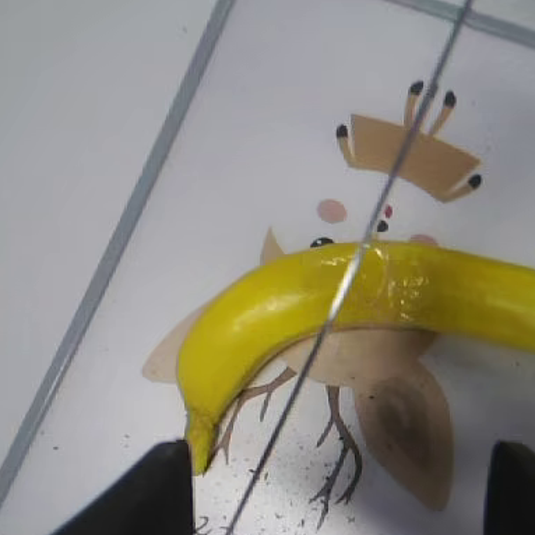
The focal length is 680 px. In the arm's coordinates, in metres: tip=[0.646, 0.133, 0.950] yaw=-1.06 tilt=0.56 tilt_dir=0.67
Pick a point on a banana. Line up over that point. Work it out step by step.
Banana: pixel (409, 284)
Spot straight below the gripper: (371, 467)
Error right in the picture ≈ 0.016 m
Error up in the picture ≈ 0.070 m
Picture right, in the arm's axes = (cos(yaw), sin(yaw)) = (cos(-1.06), sin(-1.06)) = (0.489, -0.872)
Picture up, in the arm's axes = (-sin(yaw), cos(yaw)) = (0.872, 0.489)
Move = error right × picture right + error up × picture up = 0.016 × (0.489, -0.872) + 0.070 × (0.872, 0.489) = (0.069, 0.020) m
Target = tip + move = (0.646, 0.133) + (0.069, 0.020) = (0.715, 0.153) m
Distance to move = √(0.069² + 0.020²) = 0.072 m
Lined up before the move (within 0.02 m)? 0.072 ≥ 0.02, so no
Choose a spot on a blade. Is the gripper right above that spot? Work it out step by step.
Blade: pixel (354, 266)
Spot straight below the gripper: (371, 467)
Error right in the picture ≈ -0.005 m
Error up in the picture ≈ 0.077 m
Picture right, in the arm's axes = (cos(yaw), sin(yaw)) = (cos(-1.06), sin(-1.06)) = (0.489, -0.872)
Picture up, in the arm's axes = (-sin(yaw), cos(yaw)) = (0.872, 0.489)
Move = error right × picture right + error up × picture up = -0.005 × (0.489, -0.872) + 0.077 × (0.872, 0.489) = (0.065, 0.042) m
Target = tip + move = (0.646, 0.133) + (0.065, 0.042) = (0.711, 0.175) m
Distance to move = √(0.065² + 0.042²) = 0.077 m
Lined up (within 0.02 m)? 0.077 ≥ 0.02, so no
